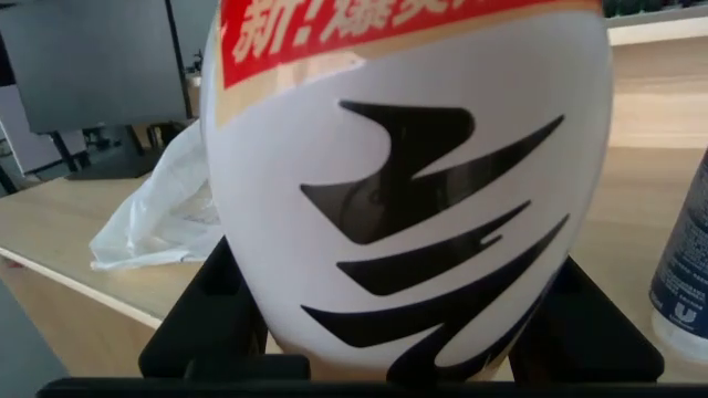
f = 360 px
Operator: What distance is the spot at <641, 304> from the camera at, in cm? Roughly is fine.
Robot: roughly 29 cm
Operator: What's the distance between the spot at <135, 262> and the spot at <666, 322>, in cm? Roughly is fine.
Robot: roughly 49 cm
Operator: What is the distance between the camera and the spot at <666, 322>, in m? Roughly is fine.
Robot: roughly 0.25 m
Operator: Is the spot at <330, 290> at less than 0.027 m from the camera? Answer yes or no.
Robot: no
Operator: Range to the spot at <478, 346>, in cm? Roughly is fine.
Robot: roughly 7 cm
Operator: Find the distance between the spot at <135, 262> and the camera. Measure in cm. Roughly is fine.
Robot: roughly 41 cm
